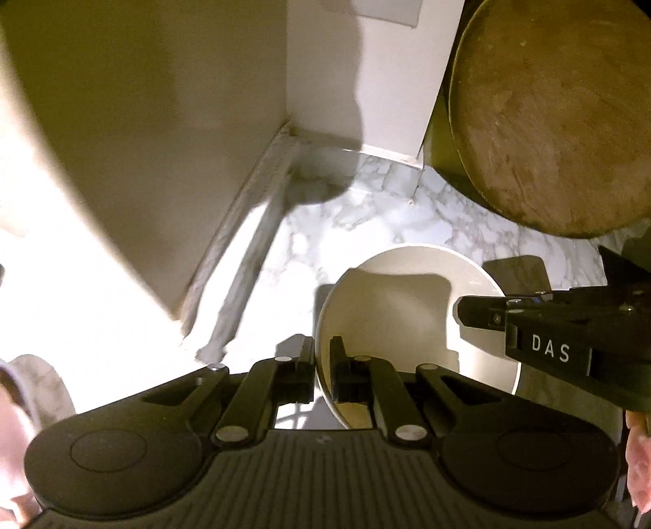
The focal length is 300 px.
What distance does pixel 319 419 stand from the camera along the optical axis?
224 millimetres

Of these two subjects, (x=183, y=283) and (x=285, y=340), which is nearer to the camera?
(x=183, y=283)

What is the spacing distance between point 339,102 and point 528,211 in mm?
274

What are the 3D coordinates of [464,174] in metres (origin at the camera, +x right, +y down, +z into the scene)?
(0.198, -0.133, 0.375)

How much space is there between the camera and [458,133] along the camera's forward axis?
26.6cm

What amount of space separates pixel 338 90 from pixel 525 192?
0.250 metres

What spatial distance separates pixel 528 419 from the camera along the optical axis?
0.178 feet

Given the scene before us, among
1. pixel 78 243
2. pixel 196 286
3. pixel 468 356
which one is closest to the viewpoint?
pixel 78 243

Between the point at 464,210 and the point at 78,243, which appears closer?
the point at 78,243

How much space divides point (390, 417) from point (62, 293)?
0.277 metres

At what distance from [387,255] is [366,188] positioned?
0.210 metres

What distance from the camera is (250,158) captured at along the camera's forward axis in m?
0.240

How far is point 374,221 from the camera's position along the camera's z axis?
0.333 m

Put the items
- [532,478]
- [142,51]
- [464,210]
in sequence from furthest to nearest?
[464,210] → [142,51] → [532,478]

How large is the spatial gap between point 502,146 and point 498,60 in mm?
100

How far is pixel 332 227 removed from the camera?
324mm

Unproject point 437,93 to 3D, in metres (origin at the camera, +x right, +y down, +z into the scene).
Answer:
(0.109, -0.167, 0.238)

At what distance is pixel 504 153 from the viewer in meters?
0.267

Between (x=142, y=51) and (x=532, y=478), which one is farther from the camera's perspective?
(x=142, y=51)

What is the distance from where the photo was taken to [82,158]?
77 mm

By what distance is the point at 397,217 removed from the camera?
13.31 inches

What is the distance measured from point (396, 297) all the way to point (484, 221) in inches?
9.93

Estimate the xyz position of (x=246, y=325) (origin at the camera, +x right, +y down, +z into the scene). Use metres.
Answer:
(-0.067, 0.049, 0.260)
